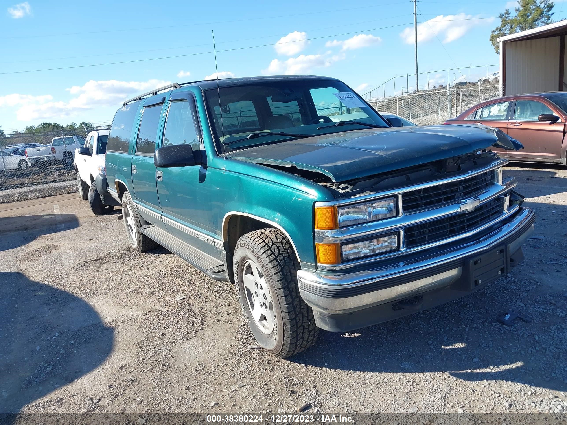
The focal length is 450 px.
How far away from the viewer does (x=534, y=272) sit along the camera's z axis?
4.17 metres

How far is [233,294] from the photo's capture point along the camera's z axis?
4.55 meters

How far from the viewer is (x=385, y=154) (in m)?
2.76

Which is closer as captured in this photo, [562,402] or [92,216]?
[562,402]

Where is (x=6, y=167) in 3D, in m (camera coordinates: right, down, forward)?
(-10.80, -1.74, 17.70)

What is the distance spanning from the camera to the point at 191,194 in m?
3.96

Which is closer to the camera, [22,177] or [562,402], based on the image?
[562,402]

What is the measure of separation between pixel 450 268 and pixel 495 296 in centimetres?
134

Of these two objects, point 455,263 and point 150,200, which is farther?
point 150,200

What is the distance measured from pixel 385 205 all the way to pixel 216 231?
1.54 meters

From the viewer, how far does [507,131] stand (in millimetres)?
9312

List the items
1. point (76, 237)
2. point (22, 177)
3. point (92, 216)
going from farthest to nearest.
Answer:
point (22, 177)
point (92, 216)
point (76, 237)

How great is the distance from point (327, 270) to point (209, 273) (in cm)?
143

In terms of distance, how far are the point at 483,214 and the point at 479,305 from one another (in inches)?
37.6

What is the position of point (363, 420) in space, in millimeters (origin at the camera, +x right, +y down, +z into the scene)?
(450, 1166, 2539)

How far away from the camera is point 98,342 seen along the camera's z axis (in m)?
3.80

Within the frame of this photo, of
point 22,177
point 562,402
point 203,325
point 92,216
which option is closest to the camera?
point 562,402

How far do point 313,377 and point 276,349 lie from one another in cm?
31

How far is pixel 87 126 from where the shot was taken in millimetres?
19859

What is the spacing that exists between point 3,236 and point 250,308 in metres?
7.30

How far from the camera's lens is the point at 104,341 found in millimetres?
3812

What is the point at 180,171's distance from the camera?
4.11 meters

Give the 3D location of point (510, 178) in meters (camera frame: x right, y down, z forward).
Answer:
(1.73, -0.26, 3.45)
